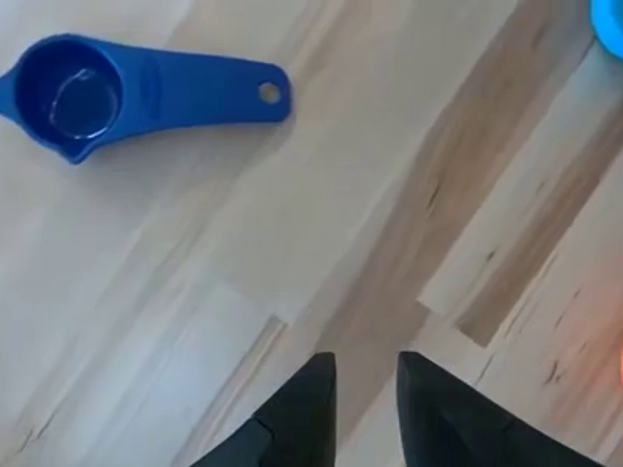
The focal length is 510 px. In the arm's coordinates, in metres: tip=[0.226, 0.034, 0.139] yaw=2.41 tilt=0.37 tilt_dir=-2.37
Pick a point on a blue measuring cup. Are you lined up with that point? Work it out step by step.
Blue measuring cup: pixel (92, 92)
Spot straight below the gripper: (339, 333)
Gap right in the picture ≈ -0.120 m
Gap up in the picture ≈ 0.118 m
Picture right, in the arm's axes = (cos(yaw), sin(yaw)) = (cos(2.41), sin(2.41)) = (-0.744, 0.668)
Picture up, in the arm's axes = (-sin(yaw), cos(yaw)) = (-0.668, -0.744)
Move = gap right × picture right + gap up × picture up = -0.120 × (-0.744, 0.668) + 0.118 × (-0.668, -0.744) = (0.010, -0.168) m
Goal = tip + move = (0.226, 0.034) + (0.010, -0.168) = (0.236, -0.134) m
Distance to move = √(0.010² + (-0.168)²) = 0.168 m
Lined up (within 0.02 m)? 0.168 ≥ 0.02, so no
